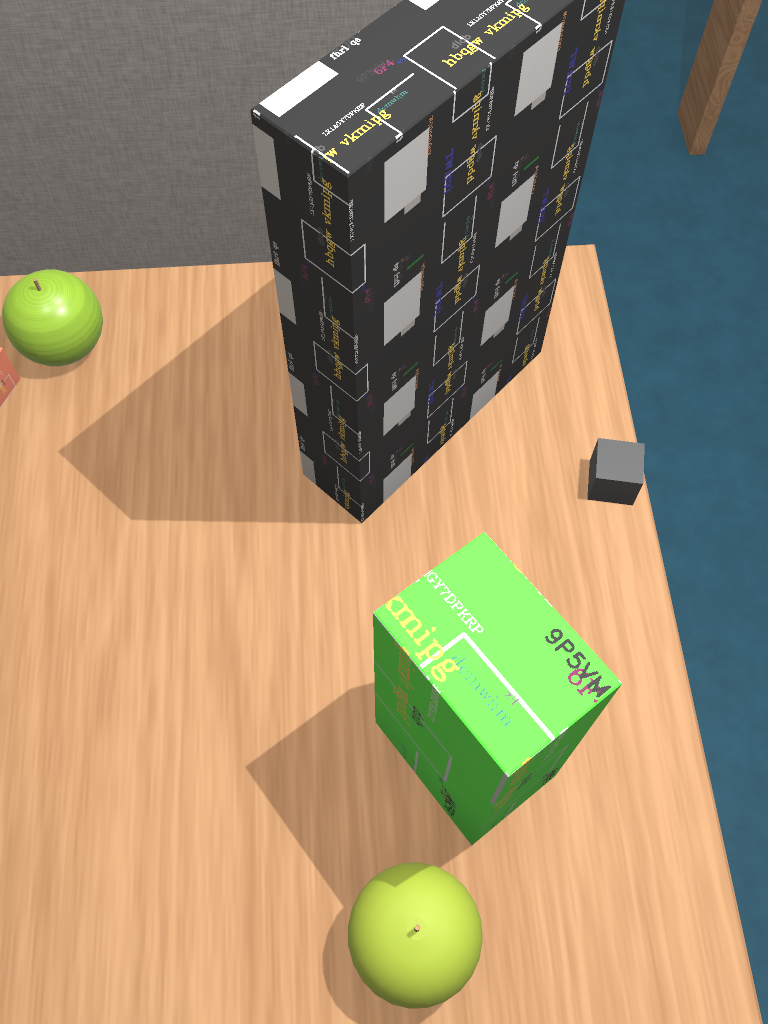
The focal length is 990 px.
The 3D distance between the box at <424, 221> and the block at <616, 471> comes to 24.7 centimeters.
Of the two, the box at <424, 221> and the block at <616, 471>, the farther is the block.
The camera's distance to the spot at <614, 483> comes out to 63.1 centimeters.
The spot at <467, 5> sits 42.3 centimeters from the camera.
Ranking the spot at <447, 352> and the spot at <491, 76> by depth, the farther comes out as the spot at <447, 352>.
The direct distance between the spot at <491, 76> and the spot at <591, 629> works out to 33.4 centimeters.
